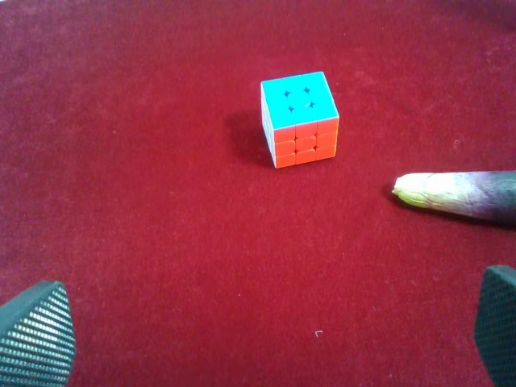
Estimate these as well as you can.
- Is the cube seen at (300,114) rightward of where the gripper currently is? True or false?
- True
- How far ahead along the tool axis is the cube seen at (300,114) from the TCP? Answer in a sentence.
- Counting only the direction the gripper points, the cube seen at (300,114) is ahead of the jaw tips by 30 cm.
